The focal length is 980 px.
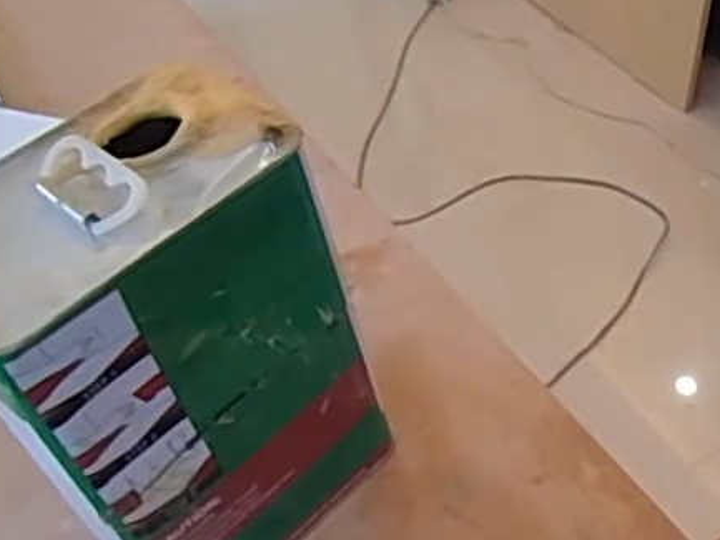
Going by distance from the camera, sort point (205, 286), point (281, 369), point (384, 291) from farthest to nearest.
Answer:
point (384, 291) → point (281, 369) → point (205, 286)

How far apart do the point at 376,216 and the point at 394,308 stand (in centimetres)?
117.7

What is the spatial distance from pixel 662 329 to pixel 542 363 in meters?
0.207

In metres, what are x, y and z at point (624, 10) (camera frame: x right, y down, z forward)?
(0.587, -0.575, 2.112)

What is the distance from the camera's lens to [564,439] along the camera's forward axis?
55.2 centimetres

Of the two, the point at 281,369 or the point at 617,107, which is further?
the point at 617,107

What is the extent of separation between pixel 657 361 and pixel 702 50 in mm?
721

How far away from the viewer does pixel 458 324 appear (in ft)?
2.061

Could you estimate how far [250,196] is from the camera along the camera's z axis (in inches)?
16.14

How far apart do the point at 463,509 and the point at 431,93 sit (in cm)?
159.6

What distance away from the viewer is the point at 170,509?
0.457 meters

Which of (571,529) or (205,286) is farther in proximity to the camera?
(571,529)

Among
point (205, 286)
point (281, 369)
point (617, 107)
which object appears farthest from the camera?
point (617, 107)

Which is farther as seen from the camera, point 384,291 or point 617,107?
point 617,107

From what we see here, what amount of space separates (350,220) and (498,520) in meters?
1.317

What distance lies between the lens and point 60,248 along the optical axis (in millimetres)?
402

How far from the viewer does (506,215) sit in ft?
5.798

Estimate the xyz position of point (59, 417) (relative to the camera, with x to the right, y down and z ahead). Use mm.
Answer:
(-116, 58, 398)

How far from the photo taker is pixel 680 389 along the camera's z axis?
1.458 meters

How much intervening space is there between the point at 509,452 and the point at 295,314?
16.7 centimetres

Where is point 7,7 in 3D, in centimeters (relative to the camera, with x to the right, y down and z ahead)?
(-34.6, -26.1, 102.6)

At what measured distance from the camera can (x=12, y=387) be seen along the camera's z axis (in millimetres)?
376

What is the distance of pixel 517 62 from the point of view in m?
2.098
